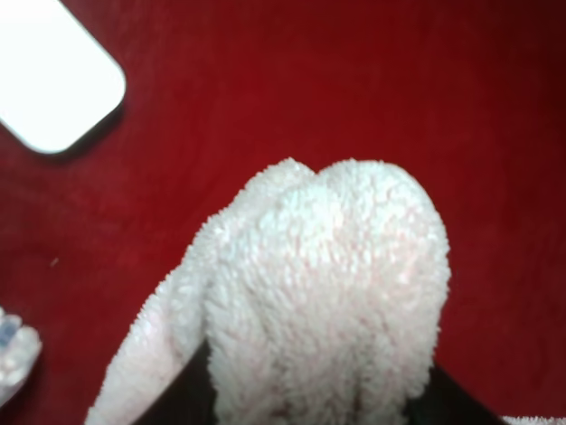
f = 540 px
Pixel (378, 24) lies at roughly 32.3 cm from the camera.
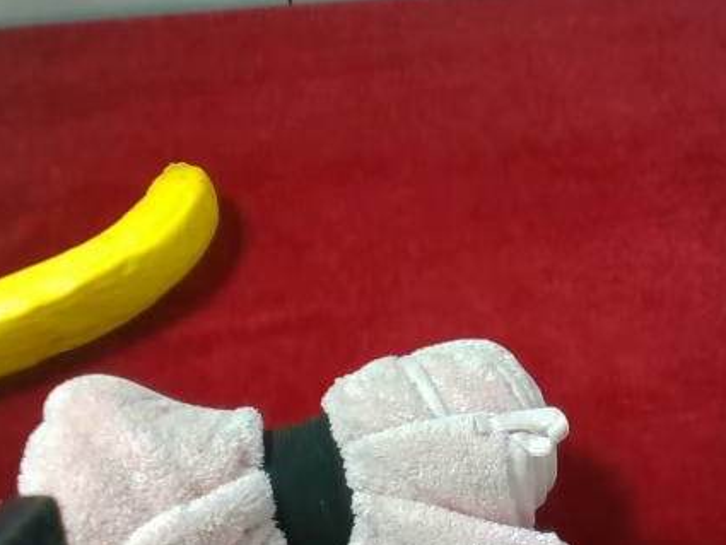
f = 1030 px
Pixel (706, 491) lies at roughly 40.2 cm from the camera.
